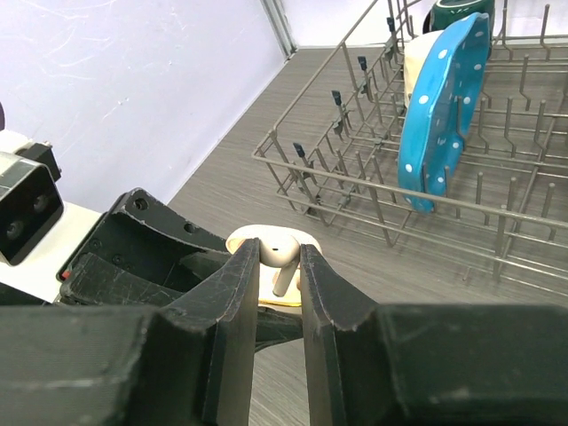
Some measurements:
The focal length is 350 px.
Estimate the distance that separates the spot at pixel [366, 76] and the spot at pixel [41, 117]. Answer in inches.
20.1 inches
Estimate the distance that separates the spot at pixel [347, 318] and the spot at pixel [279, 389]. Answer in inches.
14.5 inches
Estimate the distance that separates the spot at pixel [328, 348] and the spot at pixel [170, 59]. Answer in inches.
28.7 inches
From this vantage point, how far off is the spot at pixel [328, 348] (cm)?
6.1 centimetres
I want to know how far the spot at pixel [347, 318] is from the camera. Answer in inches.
2.9 inches
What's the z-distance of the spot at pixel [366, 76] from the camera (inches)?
20.6 inches
